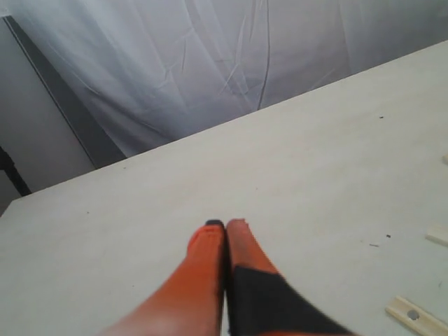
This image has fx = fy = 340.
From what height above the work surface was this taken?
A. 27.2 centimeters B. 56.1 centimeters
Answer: A
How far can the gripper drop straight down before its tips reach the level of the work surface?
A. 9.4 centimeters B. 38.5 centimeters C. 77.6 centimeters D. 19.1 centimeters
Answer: D
